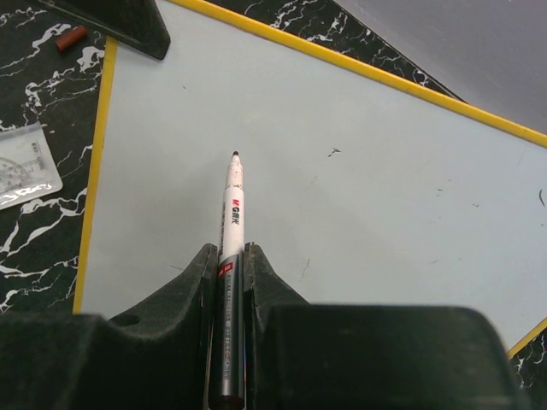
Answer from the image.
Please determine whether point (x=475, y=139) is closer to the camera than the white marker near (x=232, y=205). No
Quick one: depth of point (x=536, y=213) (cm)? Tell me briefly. Point (x=536, y=213) sits 24.0 centimetres from the camera.
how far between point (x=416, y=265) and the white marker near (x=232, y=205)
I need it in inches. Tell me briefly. Measured point to point, point (x=416, y=265) and the white marker near (x=232, y=205) are 6.3 inches apart.
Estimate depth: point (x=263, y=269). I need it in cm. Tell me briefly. Point (x=263, y=269) appears at a camera distance of 11.1 centimetres.
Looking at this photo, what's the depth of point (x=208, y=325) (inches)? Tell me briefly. The z-distance from the camera to point (x=208, y=325) is 4.0 inches.
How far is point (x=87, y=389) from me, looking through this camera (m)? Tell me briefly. The camera is separated from point (x=87, y=389) by 0.032 metres.
